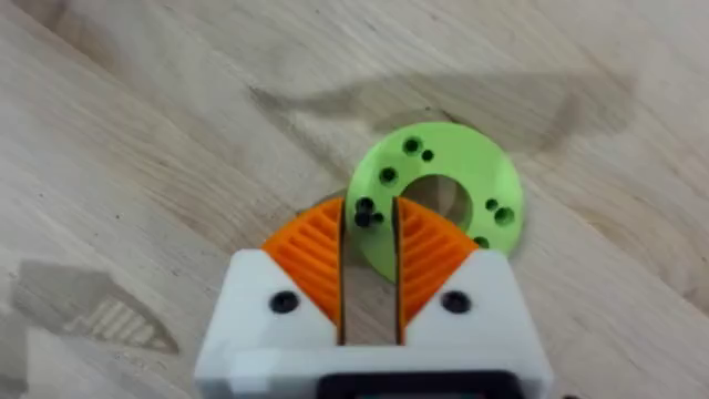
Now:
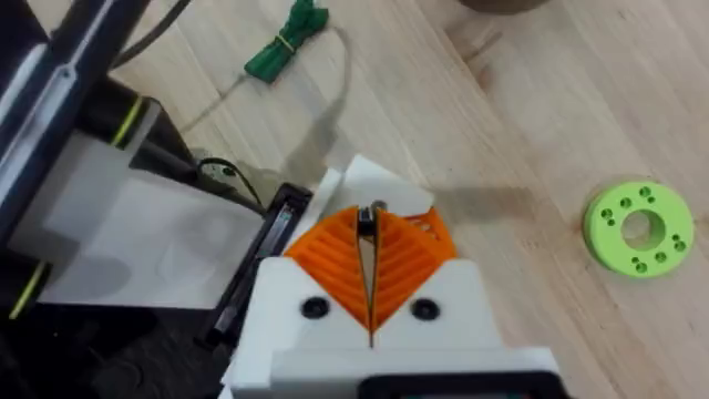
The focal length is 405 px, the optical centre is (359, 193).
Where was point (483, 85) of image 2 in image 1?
[101, 59]
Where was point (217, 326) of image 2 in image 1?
out of view
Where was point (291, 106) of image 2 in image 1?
out of view
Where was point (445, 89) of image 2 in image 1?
[46, 89]
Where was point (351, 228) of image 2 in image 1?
on the gripper
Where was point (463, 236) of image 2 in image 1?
[184, 312]
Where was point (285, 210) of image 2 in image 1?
out of view
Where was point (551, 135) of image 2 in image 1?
[243, 101]
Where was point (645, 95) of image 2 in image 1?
out of view
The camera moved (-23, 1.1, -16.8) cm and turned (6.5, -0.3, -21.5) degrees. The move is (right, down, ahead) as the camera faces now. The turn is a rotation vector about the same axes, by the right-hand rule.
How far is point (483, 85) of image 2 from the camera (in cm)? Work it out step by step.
Same point in image 1: (101, 59)
Lens distortion: small
Without the rotation = (101, 59) rotated by (-6.5, 0.3, 21.5) degrees = (170, 28)
Shift in x = 170 − 483 = -313 px
Pixels from centre = 170 − 359 = -189 px
Depth = (focal length × move right − pixels from centre × move ahead) / shift = (405 × (-23) − (-189) × (-16.8)) / (-313) = (-9315 − 3175.2) / (-313) = -12490.2 / (-313) = 39.9 cm
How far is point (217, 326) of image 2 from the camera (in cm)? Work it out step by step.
Same point in image 1: out of view, so can't triangulate
Estimated depth ≈ 22.2 cm
